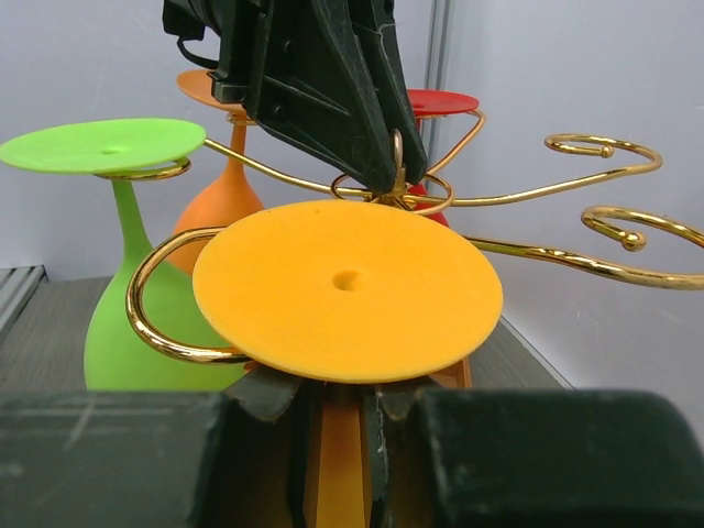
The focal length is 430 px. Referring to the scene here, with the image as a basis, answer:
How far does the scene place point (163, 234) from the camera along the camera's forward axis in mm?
798

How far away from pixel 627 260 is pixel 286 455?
1.655 feet

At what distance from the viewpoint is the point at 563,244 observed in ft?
1.785

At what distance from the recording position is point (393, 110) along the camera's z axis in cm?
20.0

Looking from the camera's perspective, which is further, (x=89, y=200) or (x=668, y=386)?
(x=89, y=200)

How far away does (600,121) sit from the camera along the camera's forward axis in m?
0.473

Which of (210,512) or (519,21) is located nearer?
(210,512)

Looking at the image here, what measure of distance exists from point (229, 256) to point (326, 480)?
2.35 inches

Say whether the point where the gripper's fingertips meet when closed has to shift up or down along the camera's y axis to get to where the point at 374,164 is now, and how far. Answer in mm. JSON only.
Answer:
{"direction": "up", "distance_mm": 63}

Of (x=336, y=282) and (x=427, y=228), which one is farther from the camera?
(x=427, y=228)

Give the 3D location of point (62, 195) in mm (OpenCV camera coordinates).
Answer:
(-482, -125, 726)

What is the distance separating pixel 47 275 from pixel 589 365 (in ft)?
2.915

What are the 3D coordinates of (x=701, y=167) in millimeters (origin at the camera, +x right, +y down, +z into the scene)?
(314, -89, 378)

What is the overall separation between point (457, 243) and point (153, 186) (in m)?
0.747

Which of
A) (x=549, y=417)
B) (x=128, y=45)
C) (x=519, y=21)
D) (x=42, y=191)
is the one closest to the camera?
(x=549, y=417)

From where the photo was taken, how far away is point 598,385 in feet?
1.678

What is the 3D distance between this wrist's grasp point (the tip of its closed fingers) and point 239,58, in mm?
137

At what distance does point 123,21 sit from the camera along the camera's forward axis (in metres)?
0.636

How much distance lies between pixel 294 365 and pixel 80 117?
0.772 m

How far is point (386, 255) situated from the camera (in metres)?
0.116

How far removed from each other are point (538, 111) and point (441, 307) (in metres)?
0.560

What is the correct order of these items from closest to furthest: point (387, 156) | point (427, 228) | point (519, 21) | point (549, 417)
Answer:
point (549, 417), point (427, 228), point (387, 156), point (519, 21)

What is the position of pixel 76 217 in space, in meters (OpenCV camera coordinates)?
(-0.471, -0.090, 0.748)

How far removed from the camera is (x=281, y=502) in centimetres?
6.6

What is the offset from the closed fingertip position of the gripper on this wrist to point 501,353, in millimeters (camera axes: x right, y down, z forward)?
(215, 98, 442)

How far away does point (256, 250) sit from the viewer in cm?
11.4

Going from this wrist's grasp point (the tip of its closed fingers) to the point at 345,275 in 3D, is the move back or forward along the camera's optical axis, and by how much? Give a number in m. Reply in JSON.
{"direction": "back", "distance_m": 0.041}
